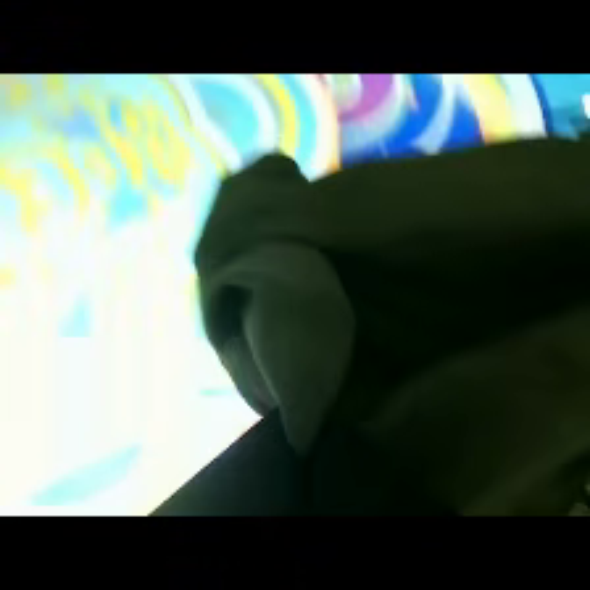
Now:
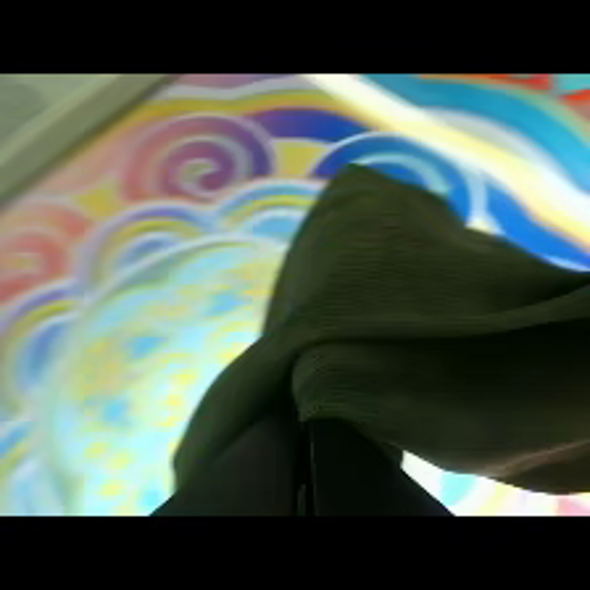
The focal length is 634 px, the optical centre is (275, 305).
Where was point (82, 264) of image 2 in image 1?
out of view
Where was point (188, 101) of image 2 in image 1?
out of view
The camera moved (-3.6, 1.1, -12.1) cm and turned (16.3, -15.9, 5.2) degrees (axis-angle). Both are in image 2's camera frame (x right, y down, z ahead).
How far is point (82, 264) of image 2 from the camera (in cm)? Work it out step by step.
Same point in image 1: out of view, so can't triangulate
Depth by eye ≈ 70.0 cm
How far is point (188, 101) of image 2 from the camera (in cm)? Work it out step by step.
Same point in image 1: out of view, so can't triangulate
Depth by eye ≈ 79.5 cm
